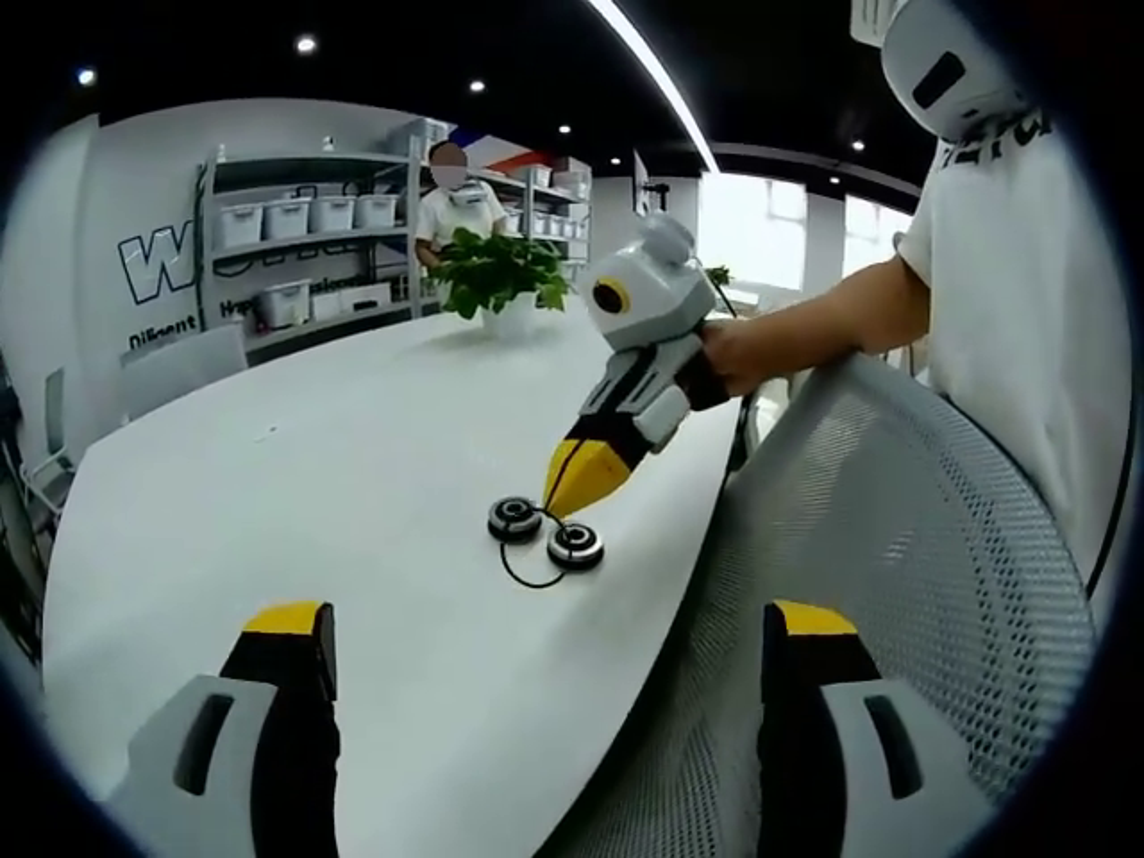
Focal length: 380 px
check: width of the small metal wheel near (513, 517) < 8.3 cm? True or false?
True.
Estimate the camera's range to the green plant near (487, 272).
Depth: 85.4 cm.
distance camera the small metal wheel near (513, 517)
It's about 29.5 cm away.
